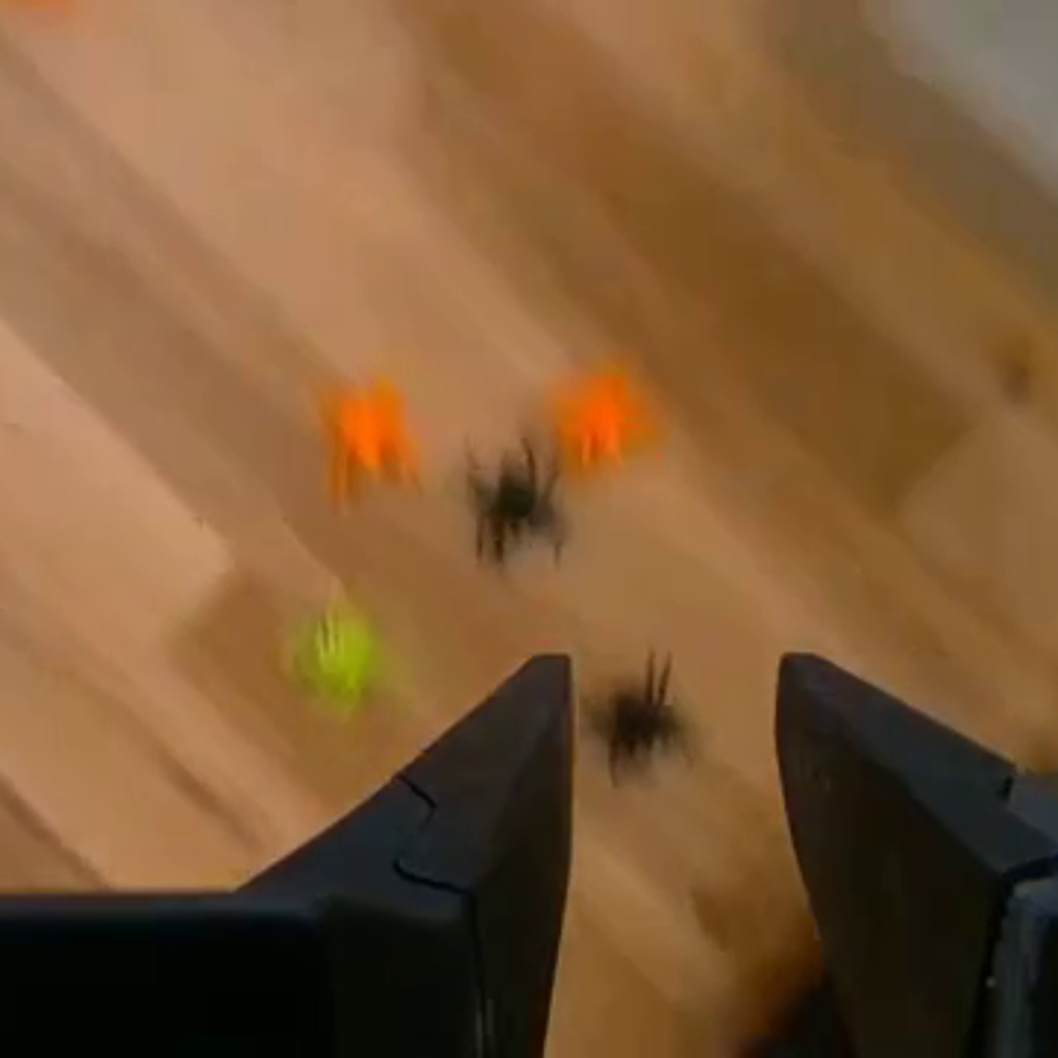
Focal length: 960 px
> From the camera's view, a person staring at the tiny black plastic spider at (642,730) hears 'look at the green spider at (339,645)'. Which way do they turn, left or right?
Left.
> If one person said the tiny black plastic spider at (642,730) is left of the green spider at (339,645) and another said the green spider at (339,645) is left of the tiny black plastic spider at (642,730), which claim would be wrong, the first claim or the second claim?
The first claim.
